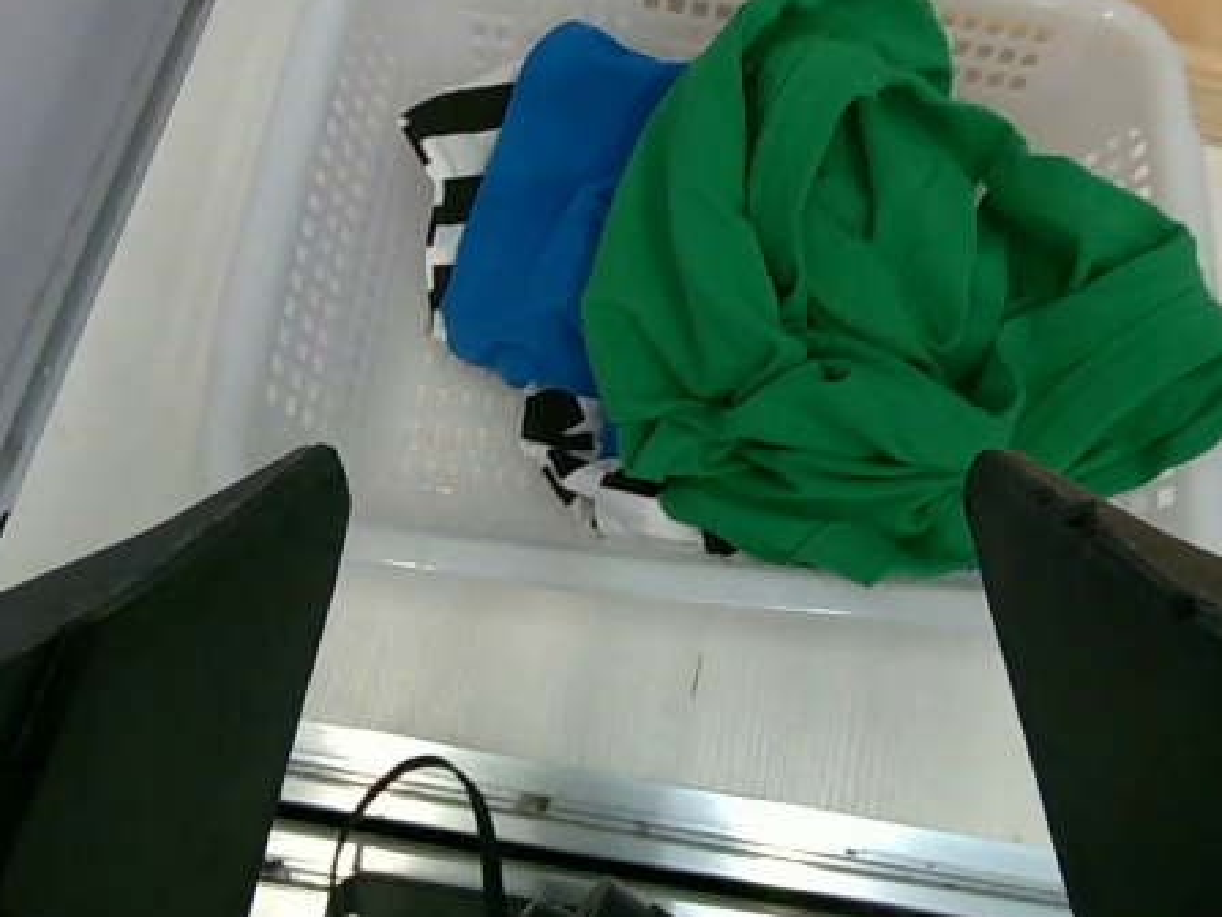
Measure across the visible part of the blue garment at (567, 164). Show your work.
Actual span ≈ 14.9 cm
Edges: (510, 381), (603, 33)
Span in the image = √((603 − 510)² + (381 − 33)²) = 360 px
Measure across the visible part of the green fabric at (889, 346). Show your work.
Actual span ≈ 18.8 cm
Edges: (721, 536), (1056, 158)
Span in the image = √((1056 − 721)² + (536 − 158)²) = 505 px
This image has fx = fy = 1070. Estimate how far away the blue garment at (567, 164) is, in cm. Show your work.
Distance = focal length × actual span ÷ span in the image = 1070 × 14.9 ÷ 360 = 44.3 cm
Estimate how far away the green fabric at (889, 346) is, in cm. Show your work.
Distance = focal length × actual span ÷ span in the image = 1070 × 18.8 ÷ 505 = 39.8 cm
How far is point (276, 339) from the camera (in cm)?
37.3
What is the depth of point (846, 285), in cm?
37.6
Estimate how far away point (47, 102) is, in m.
0.48
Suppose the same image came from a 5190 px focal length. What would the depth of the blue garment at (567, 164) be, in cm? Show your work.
Distance = focal length × actual span ÷ span in the image = 5190 × 14.9 ÷ 360 = 214.8 cm
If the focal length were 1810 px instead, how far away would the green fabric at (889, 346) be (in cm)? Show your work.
Distance = focal length × actual span ÷ span in the image = 1810 × 18.8 ÷ 505 = 67.4 cm
